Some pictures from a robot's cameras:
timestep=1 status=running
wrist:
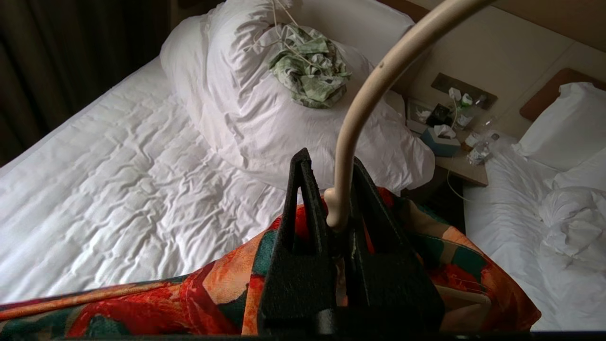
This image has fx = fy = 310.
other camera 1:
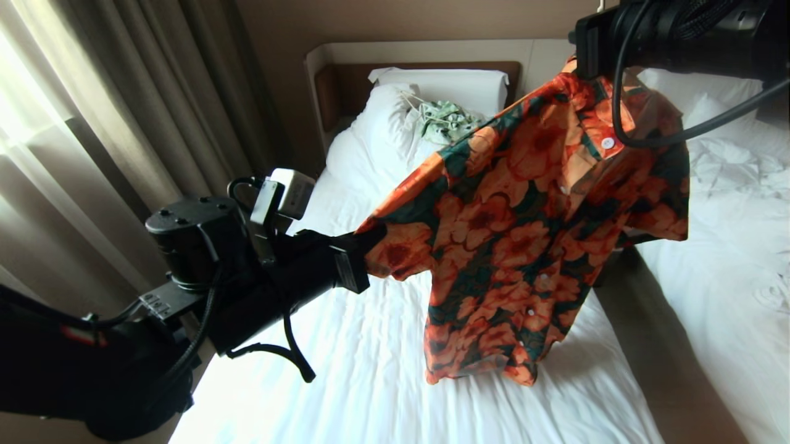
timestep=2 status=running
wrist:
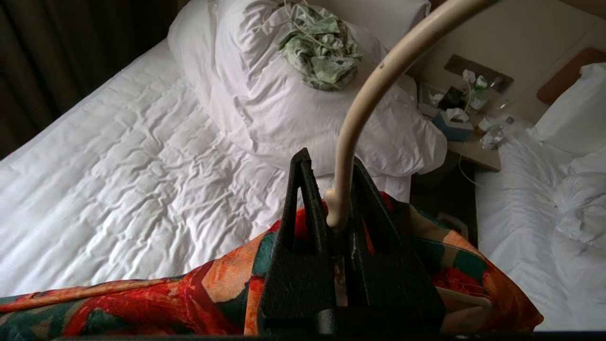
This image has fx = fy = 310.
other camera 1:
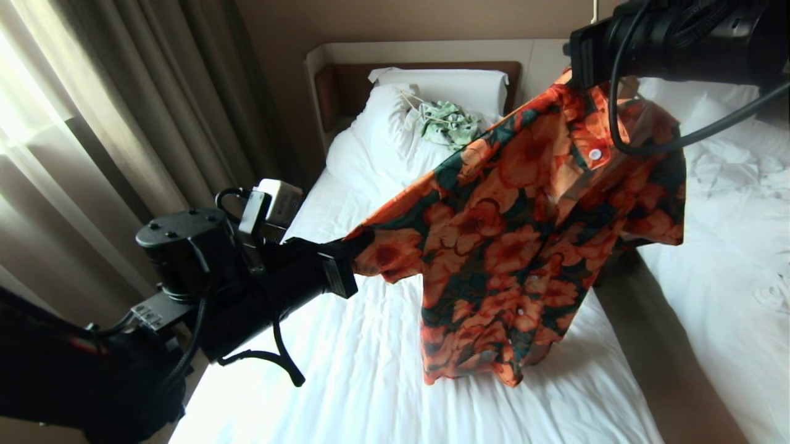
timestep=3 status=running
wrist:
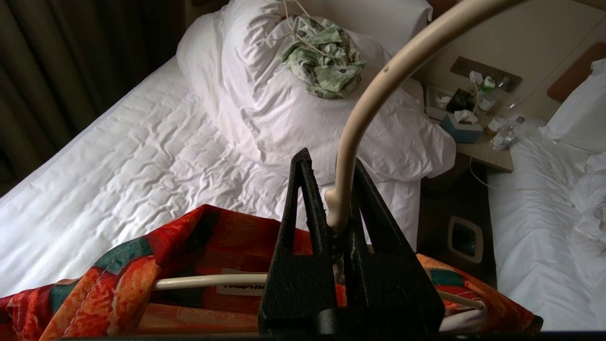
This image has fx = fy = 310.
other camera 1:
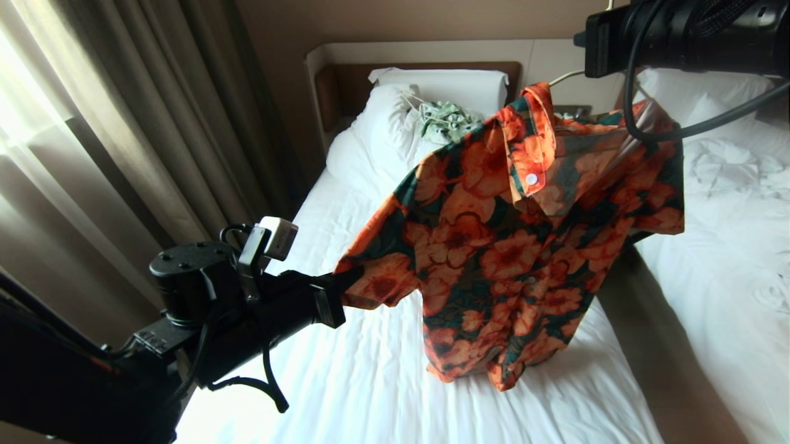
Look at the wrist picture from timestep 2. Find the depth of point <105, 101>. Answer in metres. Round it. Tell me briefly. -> Maybe 1.03 meters.
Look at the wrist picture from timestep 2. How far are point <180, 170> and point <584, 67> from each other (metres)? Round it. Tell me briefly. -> About 1.83 meters, straight-line.
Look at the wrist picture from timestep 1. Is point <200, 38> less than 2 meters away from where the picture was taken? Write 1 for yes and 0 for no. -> 1
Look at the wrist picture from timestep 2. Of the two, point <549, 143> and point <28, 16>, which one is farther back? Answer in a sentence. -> That's point <549, 143>.
